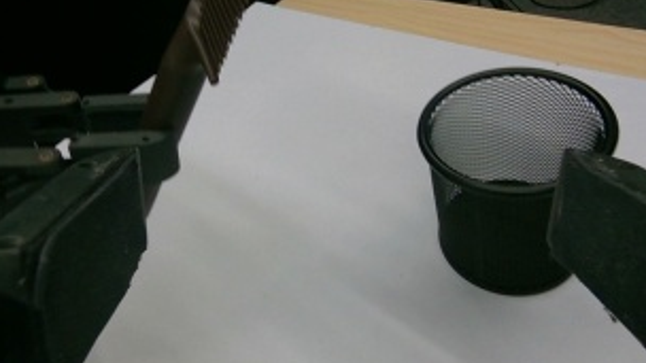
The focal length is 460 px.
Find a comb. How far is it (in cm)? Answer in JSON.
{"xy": [168, 100], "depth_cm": 18.1}
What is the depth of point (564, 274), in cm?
25.7
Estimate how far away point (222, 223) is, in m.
0.363
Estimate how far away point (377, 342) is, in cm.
26.4
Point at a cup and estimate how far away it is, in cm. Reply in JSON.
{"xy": [511, 115], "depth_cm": 26.9}
